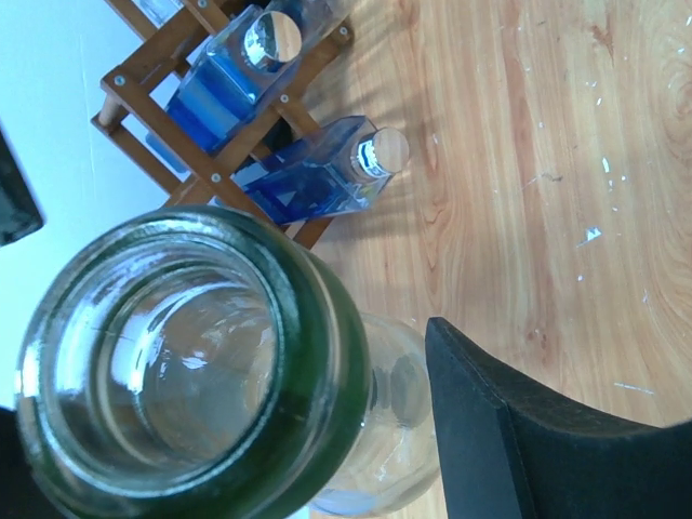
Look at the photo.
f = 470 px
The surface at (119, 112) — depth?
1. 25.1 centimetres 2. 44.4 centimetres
2. 44.4 centimetres

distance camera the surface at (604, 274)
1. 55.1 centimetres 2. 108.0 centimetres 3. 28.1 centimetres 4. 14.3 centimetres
3. 28.1 centimetres

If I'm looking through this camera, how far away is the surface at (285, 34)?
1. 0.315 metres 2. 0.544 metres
1. 0.315 metres

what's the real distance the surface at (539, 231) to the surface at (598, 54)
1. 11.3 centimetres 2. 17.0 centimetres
1. 11.3 centimetres

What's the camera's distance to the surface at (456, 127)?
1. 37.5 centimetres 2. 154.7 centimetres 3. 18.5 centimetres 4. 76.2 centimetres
1. 37.5 centimetres

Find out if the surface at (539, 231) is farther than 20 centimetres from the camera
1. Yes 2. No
1. Yes

